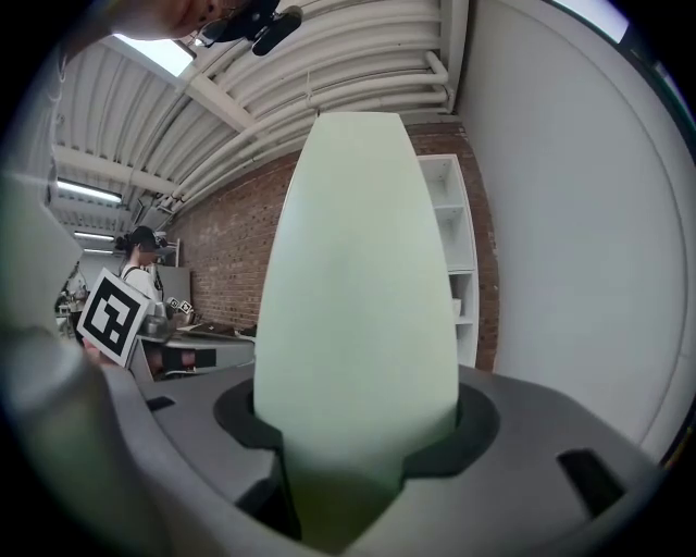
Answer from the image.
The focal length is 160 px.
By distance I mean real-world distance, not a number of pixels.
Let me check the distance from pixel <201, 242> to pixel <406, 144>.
2.71 meters
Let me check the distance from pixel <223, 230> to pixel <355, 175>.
2.23 meters
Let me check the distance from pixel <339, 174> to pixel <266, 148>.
1.92 meters
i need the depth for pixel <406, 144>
0.09 meters
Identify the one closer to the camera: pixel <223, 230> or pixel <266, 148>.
pixel <266, 148>
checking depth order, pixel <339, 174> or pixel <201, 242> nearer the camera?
pixel <339, 174>
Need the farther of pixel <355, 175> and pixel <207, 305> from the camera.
pixel <207, 305>
